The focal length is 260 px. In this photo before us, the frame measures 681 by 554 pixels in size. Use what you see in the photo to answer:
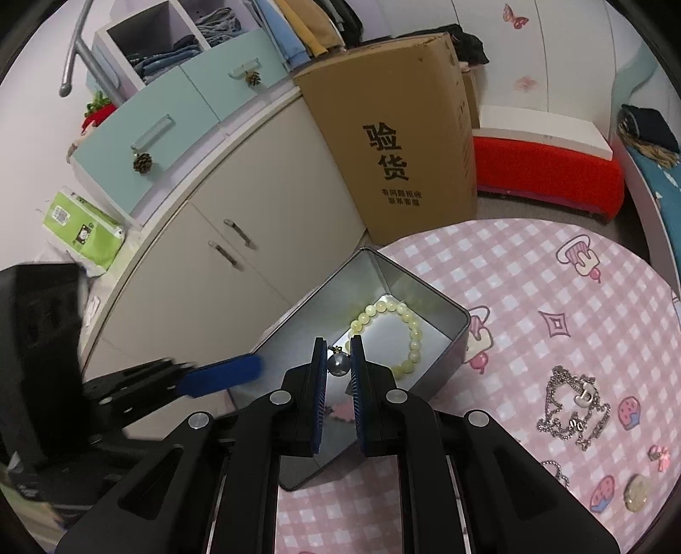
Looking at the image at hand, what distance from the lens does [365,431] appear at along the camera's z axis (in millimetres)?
68

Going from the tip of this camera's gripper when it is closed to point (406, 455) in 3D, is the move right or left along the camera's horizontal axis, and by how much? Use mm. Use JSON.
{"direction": "right", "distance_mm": 17}

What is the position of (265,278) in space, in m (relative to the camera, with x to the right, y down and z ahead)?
(-0.212, -0.017, 0.773)

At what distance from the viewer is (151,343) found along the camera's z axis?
504mm

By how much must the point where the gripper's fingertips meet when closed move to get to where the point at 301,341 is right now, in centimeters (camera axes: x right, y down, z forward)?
(-2.7, 0.7, 6.7)

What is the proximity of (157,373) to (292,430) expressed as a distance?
11.9cm

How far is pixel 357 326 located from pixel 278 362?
0.072 meters

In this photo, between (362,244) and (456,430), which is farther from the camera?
(362,244)

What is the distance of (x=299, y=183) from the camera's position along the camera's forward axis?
0.796 metres

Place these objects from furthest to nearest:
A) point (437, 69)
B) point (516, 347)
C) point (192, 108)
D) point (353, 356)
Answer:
point (192, 108) > point (437, 69) > point (516, 347) > point (353, 356)

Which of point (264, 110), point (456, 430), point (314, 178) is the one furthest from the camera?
point (314, 178)

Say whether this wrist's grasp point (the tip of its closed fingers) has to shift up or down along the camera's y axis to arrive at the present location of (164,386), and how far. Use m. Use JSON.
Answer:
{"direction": "down", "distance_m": 0.026}

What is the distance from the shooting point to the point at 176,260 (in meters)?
0.531

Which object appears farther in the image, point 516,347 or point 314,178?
point 314,178

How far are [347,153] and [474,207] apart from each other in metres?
0.598

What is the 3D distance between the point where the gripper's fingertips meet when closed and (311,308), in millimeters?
60

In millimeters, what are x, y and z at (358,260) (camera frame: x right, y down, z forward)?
(16, -17, 186)

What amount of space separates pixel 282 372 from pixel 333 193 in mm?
848

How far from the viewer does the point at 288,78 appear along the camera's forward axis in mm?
730

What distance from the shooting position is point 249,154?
2.034 ft

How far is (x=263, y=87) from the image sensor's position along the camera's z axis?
2.192ft

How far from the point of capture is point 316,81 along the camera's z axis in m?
0.603

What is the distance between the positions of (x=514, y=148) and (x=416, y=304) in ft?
3.399

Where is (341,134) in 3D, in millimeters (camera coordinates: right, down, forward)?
(17, -487, 763)

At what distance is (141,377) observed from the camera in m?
0.129

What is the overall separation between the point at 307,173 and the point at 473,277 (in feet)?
2.413
